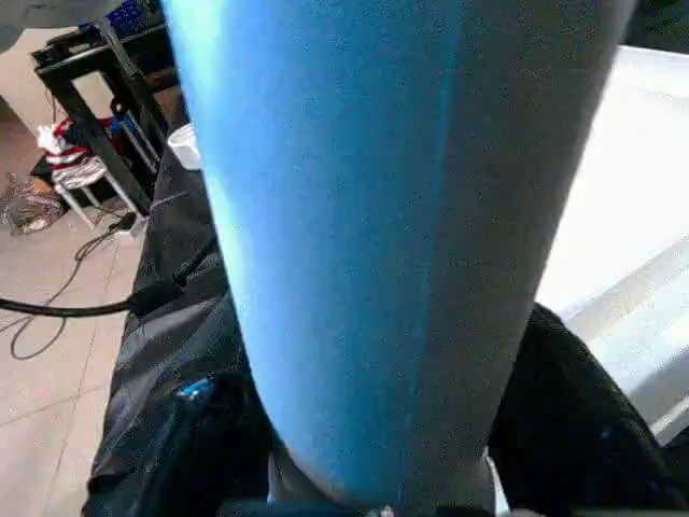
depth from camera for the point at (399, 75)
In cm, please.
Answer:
3.7
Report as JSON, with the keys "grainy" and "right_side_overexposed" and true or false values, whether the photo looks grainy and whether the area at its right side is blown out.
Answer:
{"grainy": true, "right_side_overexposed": true}
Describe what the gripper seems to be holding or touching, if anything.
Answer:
a large, smooth blue object
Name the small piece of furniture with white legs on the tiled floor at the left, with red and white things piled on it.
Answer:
a stool
